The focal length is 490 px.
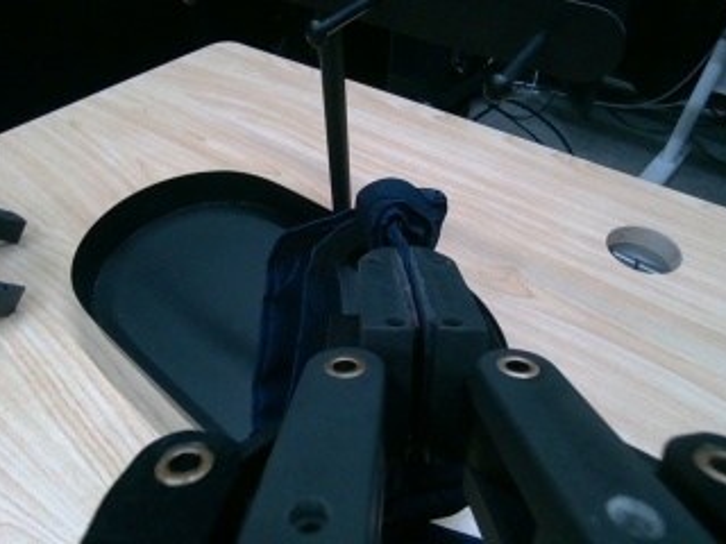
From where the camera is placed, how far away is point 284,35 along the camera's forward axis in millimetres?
1491

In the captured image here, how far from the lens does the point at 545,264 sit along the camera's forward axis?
0.341 m

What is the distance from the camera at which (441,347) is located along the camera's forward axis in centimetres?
7.8

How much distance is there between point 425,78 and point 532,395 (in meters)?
1.641

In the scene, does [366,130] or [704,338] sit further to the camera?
[366,130]

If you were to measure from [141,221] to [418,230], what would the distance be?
305mm

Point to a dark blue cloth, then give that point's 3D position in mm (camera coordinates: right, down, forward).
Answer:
(398, 214), at (9, -15, 125)

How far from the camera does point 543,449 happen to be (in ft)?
0.183

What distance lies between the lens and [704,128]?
1.656m

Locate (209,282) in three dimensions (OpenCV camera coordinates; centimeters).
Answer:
(-10.3, 0.7, 33.3)

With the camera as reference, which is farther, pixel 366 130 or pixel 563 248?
pixel 366 130

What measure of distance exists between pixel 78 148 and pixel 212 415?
33.4 cm

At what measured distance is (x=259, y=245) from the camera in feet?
1.169

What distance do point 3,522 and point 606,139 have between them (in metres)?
1.794

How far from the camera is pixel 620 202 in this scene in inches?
15.20

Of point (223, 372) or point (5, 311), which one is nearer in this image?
point (223, 372)

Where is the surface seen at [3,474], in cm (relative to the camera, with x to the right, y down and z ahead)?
(-18.2, 10.3, 24.7)

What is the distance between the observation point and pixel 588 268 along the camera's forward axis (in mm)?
337
